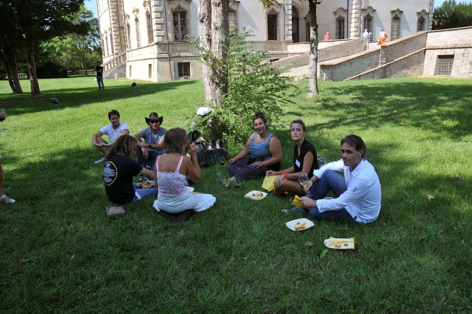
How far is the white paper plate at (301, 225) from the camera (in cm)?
429.3
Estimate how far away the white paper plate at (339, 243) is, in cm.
378.9
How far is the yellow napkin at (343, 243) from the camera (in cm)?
381.2
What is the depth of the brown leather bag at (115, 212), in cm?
472.7
